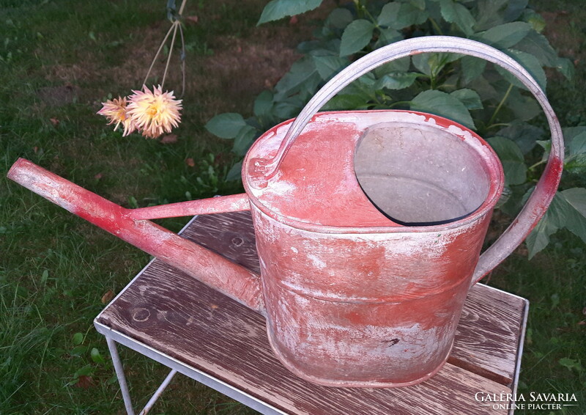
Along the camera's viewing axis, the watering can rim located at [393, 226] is 0.897 meters out.
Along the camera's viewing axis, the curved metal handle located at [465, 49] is 0.863 meters out.
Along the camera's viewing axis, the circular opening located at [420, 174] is 1.085 meters out.
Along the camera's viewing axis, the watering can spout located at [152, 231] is 1.069 meters out.
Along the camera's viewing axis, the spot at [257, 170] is 0.968 meters out.
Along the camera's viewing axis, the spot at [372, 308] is 0.963 meters out.
